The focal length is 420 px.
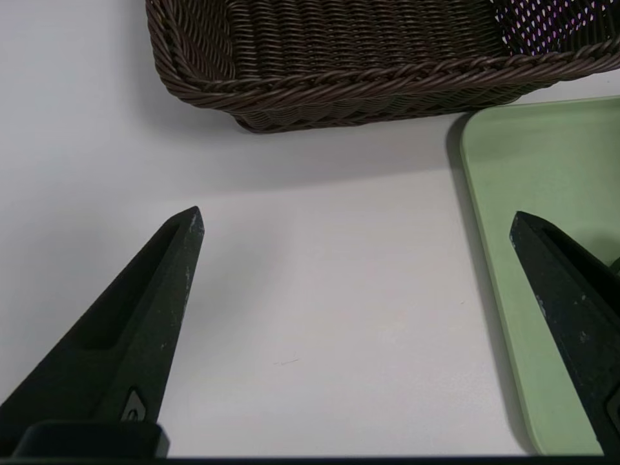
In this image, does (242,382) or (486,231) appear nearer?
(242,382)

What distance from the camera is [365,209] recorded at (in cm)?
31.6

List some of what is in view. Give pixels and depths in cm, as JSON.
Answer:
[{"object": "bare desk", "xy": [310, 310], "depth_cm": 29.3}]

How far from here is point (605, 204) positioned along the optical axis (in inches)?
12.32

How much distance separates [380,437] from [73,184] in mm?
289

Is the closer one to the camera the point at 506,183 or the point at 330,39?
the point at 506,183

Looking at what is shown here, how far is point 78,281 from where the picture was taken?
0.300 metres

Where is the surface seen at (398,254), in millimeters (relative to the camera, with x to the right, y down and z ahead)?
(66, 17, 305)

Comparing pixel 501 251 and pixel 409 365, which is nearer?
pixel 409 365

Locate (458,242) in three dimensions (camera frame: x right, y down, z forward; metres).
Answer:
(0.111, 0.008, 0.307)

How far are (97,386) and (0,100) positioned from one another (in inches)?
14.86

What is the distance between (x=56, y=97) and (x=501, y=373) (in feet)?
1.323

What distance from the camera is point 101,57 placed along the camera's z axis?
359mm

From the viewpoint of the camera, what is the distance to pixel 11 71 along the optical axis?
1.164ft

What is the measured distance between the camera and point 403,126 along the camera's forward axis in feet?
1.108

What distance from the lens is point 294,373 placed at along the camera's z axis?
0.280 m

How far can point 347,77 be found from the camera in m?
0.235

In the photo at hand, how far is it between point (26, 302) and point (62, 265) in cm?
3.4
